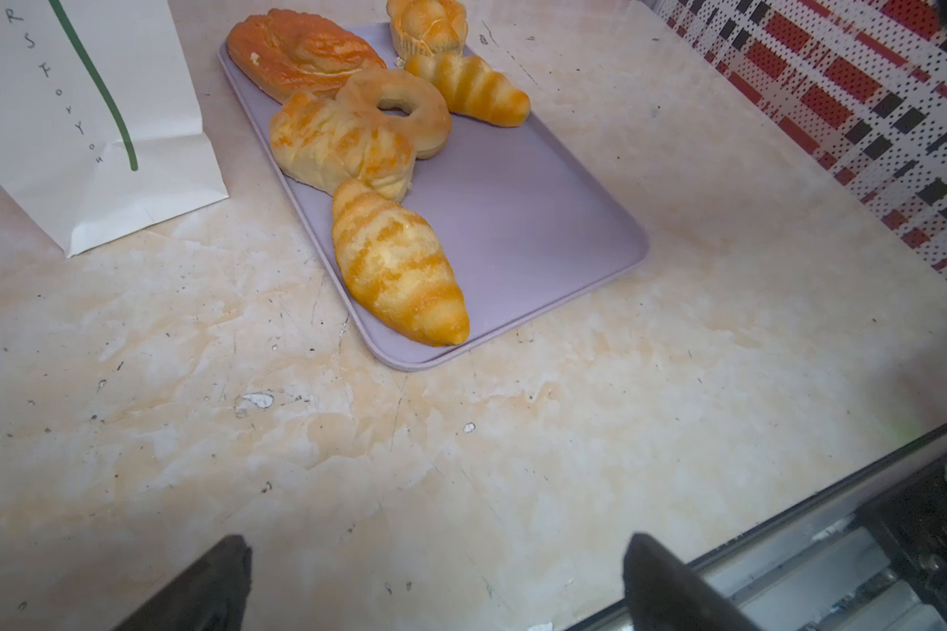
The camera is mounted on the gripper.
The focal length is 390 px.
Can you measure the large croissant seen at (393, 266) to the doughnut seen at (427, 133)? In mm, please. A rough figure will do.
Answer: 158
Do you know how wide the large croissant seen at (393, 266) is? In mm, please. A rough figure will do.
Answer: 66
What is the distance between the camera and the flaky pastry? In mm, please. A rough figure will do.
Answer: 279
Give me a length estimate for the large croissant seen at (393, 266). In mm, please. A rough figure will do.
Answer: 127
Please report the distance between the lens and the small croissant seen at (472, 89). In mm, please. A rough figure will do.
Answer: 377
How much distance separates the camera from the dark loaf? In mm, please. A rough figure will do.
Answer: 335
